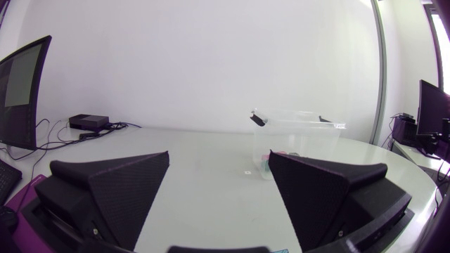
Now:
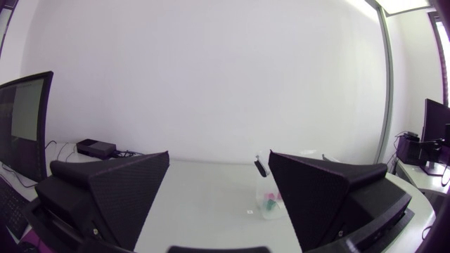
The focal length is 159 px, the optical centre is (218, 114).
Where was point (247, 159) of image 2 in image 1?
[244, 128]
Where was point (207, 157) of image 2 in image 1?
[201, 126]
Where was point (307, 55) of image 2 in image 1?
[300, 29]
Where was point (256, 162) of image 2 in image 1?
[253, 117]
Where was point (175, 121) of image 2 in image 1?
[169, 89]
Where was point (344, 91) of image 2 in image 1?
[338, 65]
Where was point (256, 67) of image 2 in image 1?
[250, 36]
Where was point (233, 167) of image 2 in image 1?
[228, 135]
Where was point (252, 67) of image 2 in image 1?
[246, 37]
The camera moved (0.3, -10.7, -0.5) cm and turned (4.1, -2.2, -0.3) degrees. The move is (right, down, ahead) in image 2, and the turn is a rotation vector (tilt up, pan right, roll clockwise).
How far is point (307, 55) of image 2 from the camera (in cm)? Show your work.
Match in image 1: (300, 29)
Lens distortion: too large to triangulate
Estimated depth ≈ 75.3 cm
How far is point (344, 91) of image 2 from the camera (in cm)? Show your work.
Match in image 1: (338, 65)
Lens distortion: too large to triangulate
Estimated depth ≈ 78.4 cm
